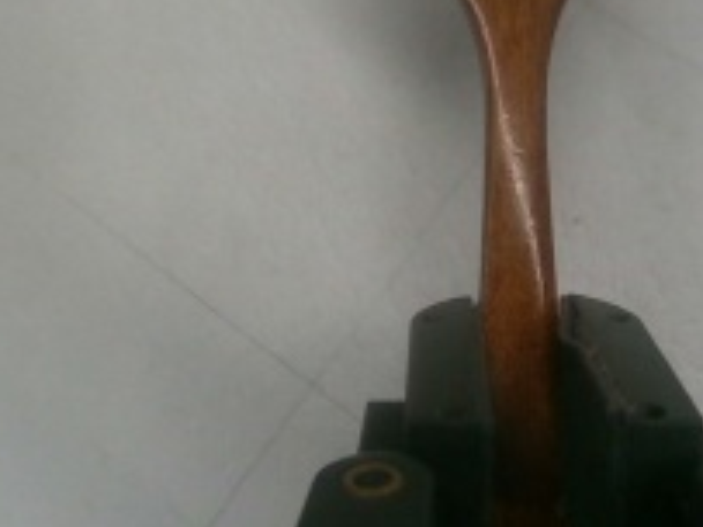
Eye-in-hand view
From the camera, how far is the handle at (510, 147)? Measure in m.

0.102 m.

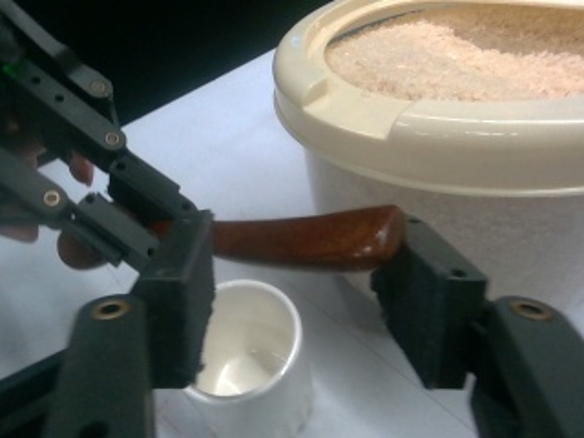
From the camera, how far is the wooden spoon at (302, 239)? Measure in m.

0.097 m.

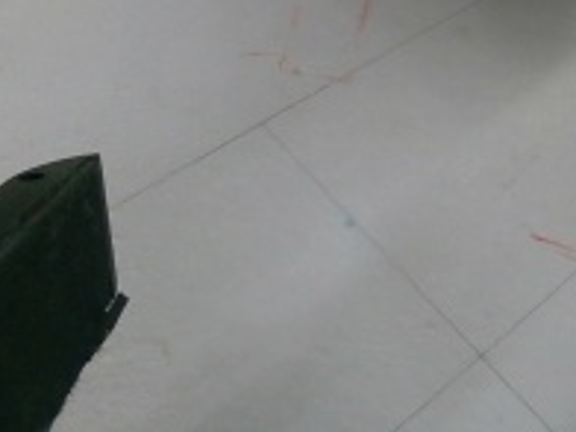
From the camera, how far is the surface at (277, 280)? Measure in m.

0.167 m.

